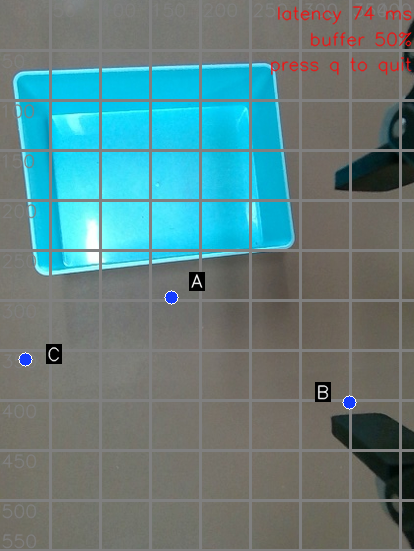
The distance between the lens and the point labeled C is 53.3 cm.
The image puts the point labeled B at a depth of 60.3 cm.
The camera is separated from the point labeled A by 56.2 cm.
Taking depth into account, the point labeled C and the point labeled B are 49.4 cm apart.
